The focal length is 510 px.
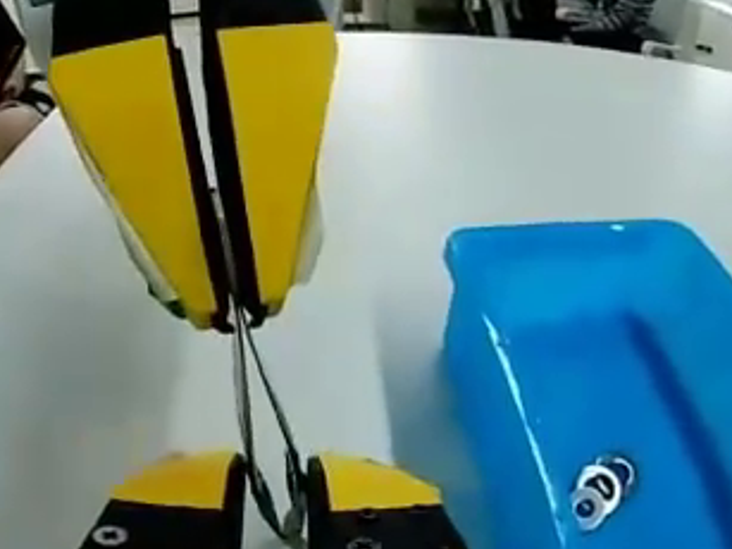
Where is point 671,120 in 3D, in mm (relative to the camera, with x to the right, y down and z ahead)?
(332, -150, 447)

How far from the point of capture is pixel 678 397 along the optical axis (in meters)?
0.182

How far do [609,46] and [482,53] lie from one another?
5.249 feet

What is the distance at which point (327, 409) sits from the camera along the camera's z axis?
0.591ft

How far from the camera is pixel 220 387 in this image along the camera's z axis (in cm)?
18.3

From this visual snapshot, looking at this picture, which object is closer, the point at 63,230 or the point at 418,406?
the point at 418,406

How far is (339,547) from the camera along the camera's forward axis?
0.243ft

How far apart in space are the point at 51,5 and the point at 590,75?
604 mm

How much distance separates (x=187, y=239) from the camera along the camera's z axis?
0.064 meters

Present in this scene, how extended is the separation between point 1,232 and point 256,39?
26.1 centimetres

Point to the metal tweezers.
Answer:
(256, 409)

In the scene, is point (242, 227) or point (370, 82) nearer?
point (242, 227)

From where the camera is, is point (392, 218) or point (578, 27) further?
point (578, 27)

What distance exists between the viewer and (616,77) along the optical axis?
0.544 meters

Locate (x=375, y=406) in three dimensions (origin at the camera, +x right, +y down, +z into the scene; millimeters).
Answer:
(4, 49, 182)

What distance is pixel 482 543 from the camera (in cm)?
14.2

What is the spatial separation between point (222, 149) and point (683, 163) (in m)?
0.424

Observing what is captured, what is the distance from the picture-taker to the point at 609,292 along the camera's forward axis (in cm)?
20.8
